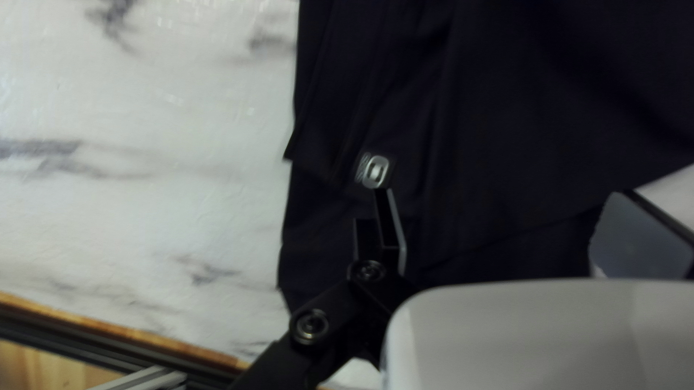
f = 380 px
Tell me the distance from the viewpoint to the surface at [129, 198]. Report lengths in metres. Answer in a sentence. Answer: The camera is separated from the surface at [129, 198] by 0.263 m.
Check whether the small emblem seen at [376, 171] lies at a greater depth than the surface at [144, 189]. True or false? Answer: false
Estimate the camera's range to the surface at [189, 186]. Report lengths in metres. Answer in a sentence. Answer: From the lens, the surface at [189, 186] is about 0.254 m away.
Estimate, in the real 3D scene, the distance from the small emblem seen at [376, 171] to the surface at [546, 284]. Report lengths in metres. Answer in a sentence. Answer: distance from the small emblem seen at [376, 171] to the surface at [546, 284] is roughly 0.141 m
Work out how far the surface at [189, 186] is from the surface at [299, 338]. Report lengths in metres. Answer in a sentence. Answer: Between the surface at [189, 186] and the surface at [299, 338], the distance is 0.189 m.
